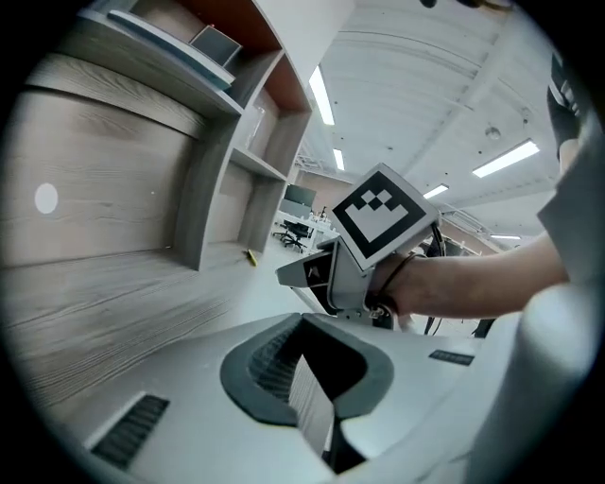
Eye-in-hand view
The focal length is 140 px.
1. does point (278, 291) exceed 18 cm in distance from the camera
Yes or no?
yes
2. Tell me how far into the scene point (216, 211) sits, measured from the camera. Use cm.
40.0 cm
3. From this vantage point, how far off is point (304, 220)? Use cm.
248.2 cm
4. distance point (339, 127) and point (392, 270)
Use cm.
336.8 cm
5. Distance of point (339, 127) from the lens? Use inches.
96.9 in
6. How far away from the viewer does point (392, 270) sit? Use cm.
12.3 cm
